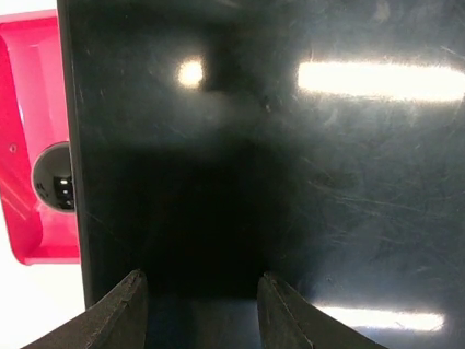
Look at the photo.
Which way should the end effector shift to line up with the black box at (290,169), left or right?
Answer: right
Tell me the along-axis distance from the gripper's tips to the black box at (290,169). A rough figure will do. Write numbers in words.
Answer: two centimetres
